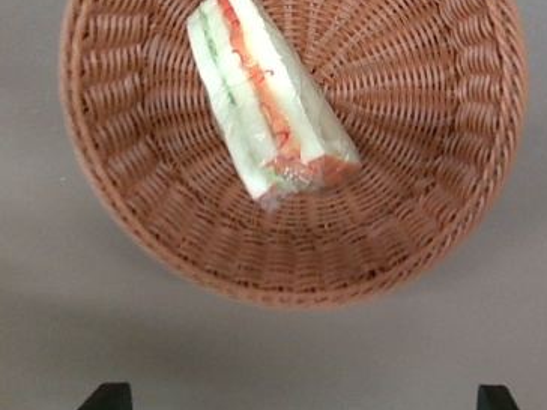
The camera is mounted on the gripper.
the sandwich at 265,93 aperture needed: 6 centimeters
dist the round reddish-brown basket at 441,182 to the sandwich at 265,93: 15 centimeters
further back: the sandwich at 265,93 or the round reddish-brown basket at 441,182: the round reddish-brown basket
